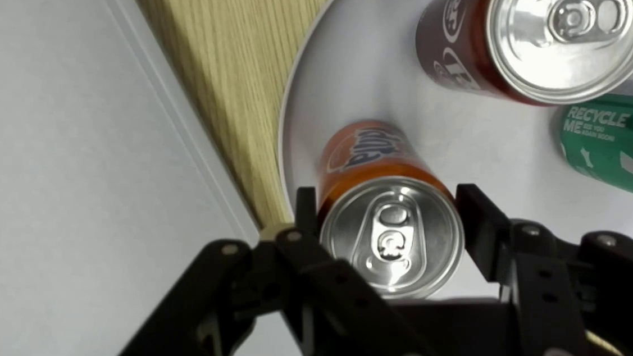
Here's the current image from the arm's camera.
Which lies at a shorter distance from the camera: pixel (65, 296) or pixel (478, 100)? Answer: pixel (478, 100)
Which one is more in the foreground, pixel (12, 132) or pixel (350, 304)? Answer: pixel (350, 304)
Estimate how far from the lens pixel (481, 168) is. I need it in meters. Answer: 0.252 m
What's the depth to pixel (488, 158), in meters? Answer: 0.251 m
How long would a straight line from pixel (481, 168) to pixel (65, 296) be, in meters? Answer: 0.288 m
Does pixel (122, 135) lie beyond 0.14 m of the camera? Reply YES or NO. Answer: YES
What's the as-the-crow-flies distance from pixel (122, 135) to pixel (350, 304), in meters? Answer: 0.211 m
